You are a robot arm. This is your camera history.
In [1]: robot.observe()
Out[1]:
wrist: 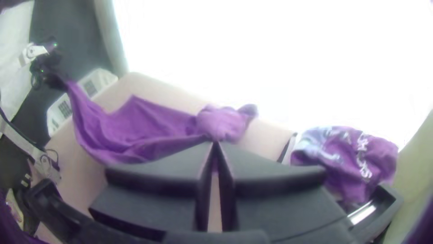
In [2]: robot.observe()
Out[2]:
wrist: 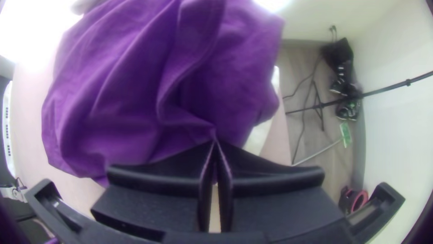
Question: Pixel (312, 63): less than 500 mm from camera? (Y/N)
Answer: N

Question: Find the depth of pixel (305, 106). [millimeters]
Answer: 1064 mm

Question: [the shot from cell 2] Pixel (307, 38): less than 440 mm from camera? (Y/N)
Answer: N

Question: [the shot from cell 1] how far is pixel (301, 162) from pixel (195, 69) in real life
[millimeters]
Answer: 615 mm

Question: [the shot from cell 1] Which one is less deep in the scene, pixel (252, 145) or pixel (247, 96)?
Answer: Pixel (252, 145)

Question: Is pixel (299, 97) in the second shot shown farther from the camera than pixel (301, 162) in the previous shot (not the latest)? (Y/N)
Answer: Y

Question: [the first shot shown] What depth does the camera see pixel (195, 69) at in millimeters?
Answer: 732 mm

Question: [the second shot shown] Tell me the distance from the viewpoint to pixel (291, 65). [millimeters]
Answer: 1107 mm

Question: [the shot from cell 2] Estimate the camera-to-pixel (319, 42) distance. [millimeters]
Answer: 1032 mm

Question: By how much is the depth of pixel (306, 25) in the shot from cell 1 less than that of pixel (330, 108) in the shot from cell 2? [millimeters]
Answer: 691 mm

